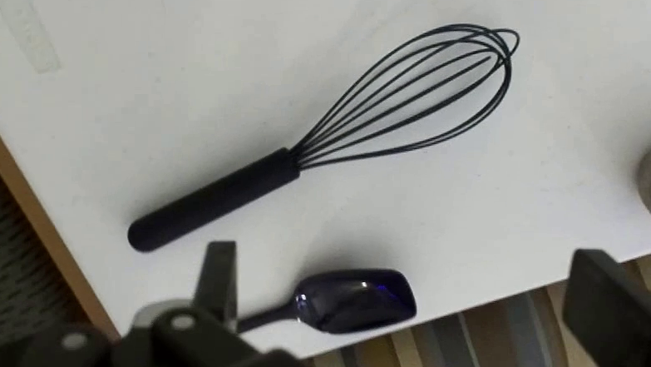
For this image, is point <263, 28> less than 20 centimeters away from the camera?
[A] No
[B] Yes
[A] No
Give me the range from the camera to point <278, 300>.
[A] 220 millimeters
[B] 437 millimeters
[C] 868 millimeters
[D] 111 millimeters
[B] 437 millimeters
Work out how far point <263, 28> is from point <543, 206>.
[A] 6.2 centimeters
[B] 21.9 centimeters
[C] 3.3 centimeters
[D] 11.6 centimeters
[B] 21.9 centimeters
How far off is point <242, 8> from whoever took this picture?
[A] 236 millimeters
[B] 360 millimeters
[B] 360 millimeters
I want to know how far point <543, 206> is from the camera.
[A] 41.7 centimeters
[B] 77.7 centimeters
[A] 41.7 centimeters
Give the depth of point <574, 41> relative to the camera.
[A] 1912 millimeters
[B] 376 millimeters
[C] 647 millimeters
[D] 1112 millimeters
[B] 376 millimeters
